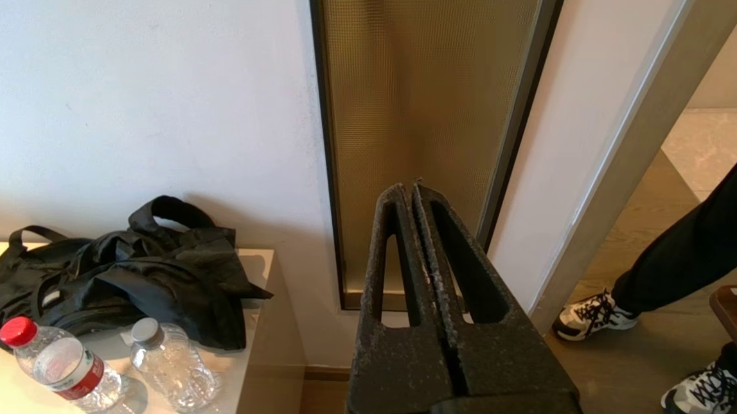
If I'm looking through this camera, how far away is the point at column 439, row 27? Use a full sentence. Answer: The z-distance from the camera to the point at column 439, row 27 is 46.0 centimeters.
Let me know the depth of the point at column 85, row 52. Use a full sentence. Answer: The distance from the camera to the point at column 85, row 52 is 52.0 centimeters.
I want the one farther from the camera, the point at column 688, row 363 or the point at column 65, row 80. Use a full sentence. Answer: Between the point at column 688, row 363 and the point at column 65, row 80, the more distant from the lens is the point at column 688, row 363.
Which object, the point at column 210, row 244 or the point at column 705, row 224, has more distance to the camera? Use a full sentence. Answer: Between the point at column 210, row 244 and the point at column 705, row 224, the one lying at greater depth is the point at column 705, row 224.
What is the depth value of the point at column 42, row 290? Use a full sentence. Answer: The distance between the lens and the point at column 42, row 290 is 63.7 centimeters.
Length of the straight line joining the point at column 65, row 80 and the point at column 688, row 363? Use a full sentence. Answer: The actual distance between the point at column 65, row 80 and the point at column 688, row 363 is close to 155.3 centimeters.
